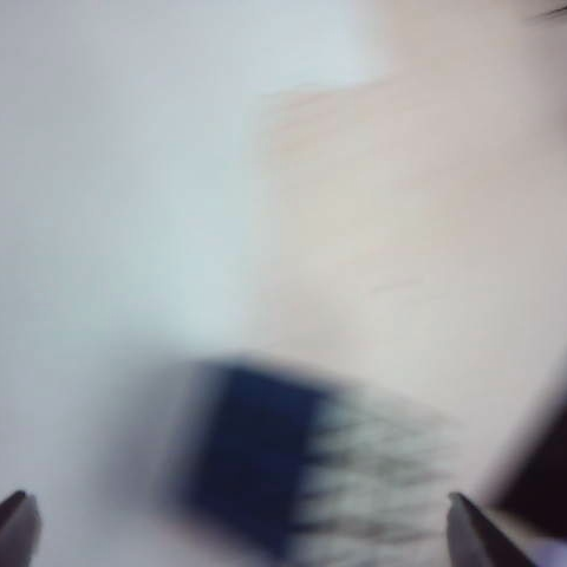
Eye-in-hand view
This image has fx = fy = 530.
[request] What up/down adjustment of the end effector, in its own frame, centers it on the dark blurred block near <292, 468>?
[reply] down by 3.0 cm
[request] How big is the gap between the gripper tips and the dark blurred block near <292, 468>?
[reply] 4.7 cm
